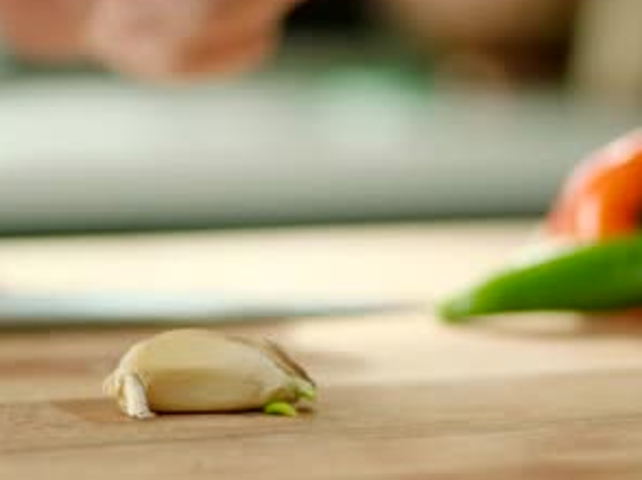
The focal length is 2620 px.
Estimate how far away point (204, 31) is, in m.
0.60
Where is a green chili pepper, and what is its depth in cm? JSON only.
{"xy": [608, 276], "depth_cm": 60.7}
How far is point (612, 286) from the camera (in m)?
0.60
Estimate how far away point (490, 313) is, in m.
0.59
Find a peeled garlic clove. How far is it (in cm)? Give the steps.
Location: (208, 376)
Opposite edges: (110, 376), (311, 380)
Size in pixels = sqrt((311 - 110)^2 + (380 - 376)^2) = 201 px
Actual size ≈ 3.7 cm
Depth = focal length * actual size / size in pixels = 2620 * 3.7 / 201 = 48.2 cm
